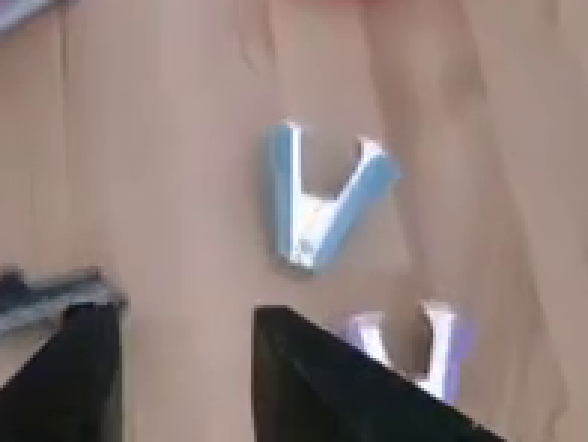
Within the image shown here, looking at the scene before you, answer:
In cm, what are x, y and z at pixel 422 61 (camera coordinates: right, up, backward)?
(5.4, 7.0, -44.1)

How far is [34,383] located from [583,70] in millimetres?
419

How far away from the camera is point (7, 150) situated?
37.0 cm

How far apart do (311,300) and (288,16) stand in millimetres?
130

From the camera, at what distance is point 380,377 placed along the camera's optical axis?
9.0 cm

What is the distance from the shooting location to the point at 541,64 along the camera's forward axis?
45.9 centimetres

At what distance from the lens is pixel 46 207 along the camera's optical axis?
1.198ft

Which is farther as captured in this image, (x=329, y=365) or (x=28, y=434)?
(x=329, y=365)

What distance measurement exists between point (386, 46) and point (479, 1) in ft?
0.180

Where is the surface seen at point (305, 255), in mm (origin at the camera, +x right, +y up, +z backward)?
(3, -13, -377)

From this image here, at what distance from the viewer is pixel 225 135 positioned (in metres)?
0.400

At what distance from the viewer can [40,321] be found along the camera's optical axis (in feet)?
1.105

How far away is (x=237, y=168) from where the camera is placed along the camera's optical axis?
39.5 cm

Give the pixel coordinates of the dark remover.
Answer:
[46, 306]

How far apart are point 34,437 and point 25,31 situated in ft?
1.142

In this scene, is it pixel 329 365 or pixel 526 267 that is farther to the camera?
pixel 526 267

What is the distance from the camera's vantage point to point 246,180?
1.294ft
